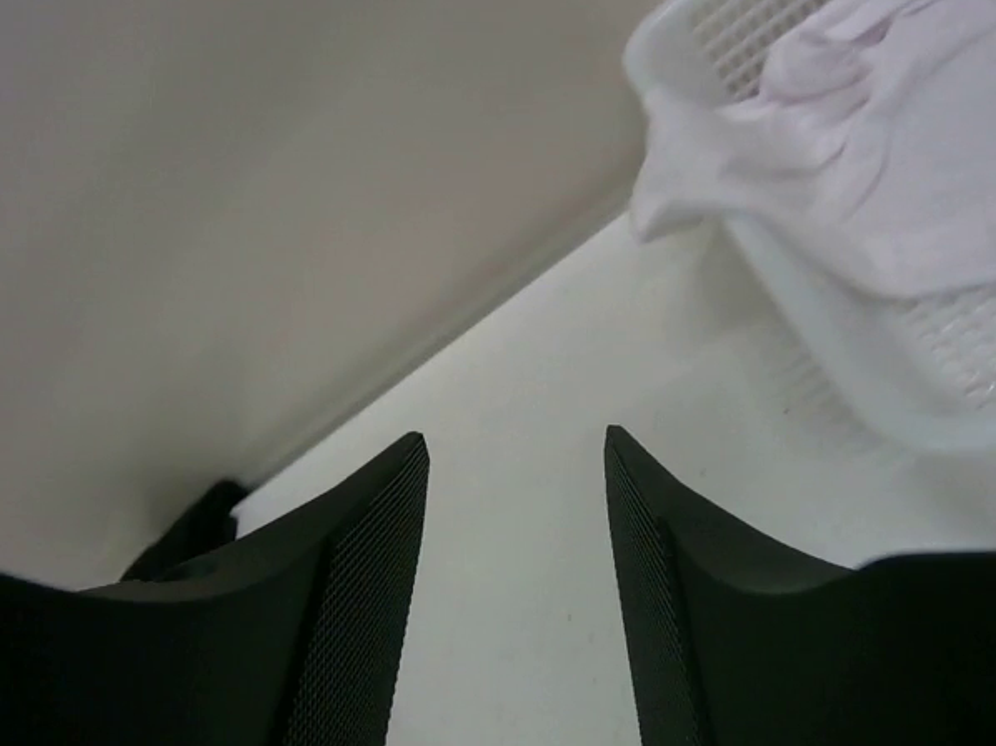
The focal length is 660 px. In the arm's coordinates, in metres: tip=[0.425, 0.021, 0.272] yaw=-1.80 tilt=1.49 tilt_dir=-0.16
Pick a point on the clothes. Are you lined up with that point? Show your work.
Clothes: at (900, 140)
Where the gripper would land if it went straight down: (844, 627)
Error right in the image ≈ 0.108 m
Error up in the image ≈ 0.265 m
Image right, in the arm's axes = (cos(yaw), sin(yaw)) = (cos(-1.80), sin(-1.80)) = (-0.227, -0.974)
Image up, in the arm's axes = (-sin(yaw), cos(yaw)) = (0.974, -0.227)
Move = error right × image right + error up × image up = 0.108 × (-0.227, -0.974) + 0.265 × (0.974, -0.227) = (0.234, -0.165) m
Goal = tip + move = (0.425, 0.021) + (0.234, -0.165) = (0.659, -0.144) m
Distance to move = √(0.234² + (-0.165)²) = 0.286 m
Lined up (within 0.02 m)? 0.286 ≥ 0.02, so no
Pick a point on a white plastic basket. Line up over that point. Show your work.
White plastic basket: at (933, 357)
Where the gripper would land if it went straight down: (844, 627)
Error right in the image ≈ 0.078 m
Error up in the image ≈ 0.118 m
Image right, in the arm's axes = (cos(yaw), sin(yaw)) = (cos(-1.80), sin(-1.80)) = (-0.227, -0.974)
Image up, in the arm's axes = (-sin(yaw), cos(yaw)) = (0.974, -0.227)
Move = error right × image right + error up × image up = 0.078 × (-0.227, -0.974) + 0.118 × (0.974, -0.227) = (0.097, -0.103) m
Goal = tip + move = (0.425, 0.021) + (0.097, -0.103) = (0.522, -0.082) m
Distance to move = √(0.097² + (-0.103)²) = 0.141 m
Lined up to begin with (within 0.02 m)? 0.141 ≥ 0.02, so no
